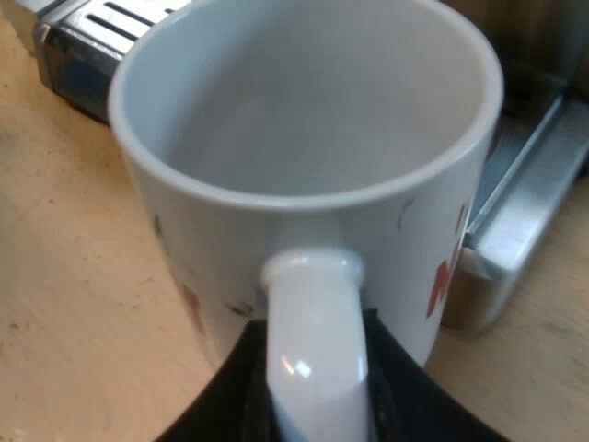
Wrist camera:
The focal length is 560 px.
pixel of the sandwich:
Not visible.
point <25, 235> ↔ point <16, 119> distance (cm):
10.7
